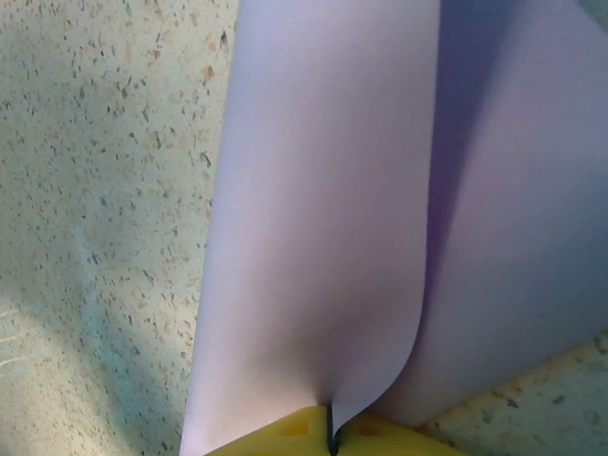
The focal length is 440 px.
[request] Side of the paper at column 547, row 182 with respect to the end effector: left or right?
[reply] To center on the paper at column 547, row 182, the arm must translate right.
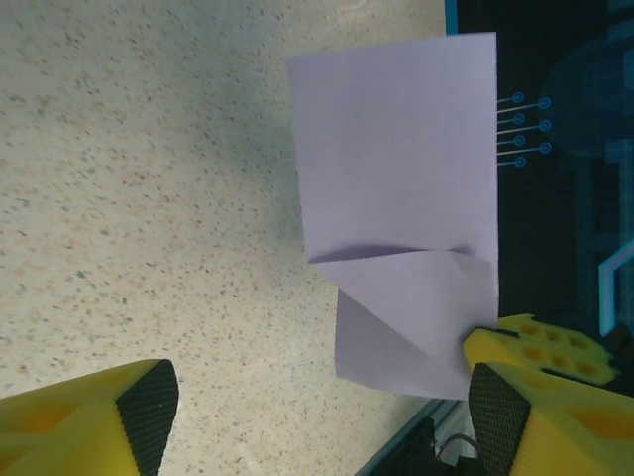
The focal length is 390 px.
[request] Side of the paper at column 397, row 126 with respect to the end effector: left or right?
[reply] To center on the paper at column 397, row 126, the arm must translate right.
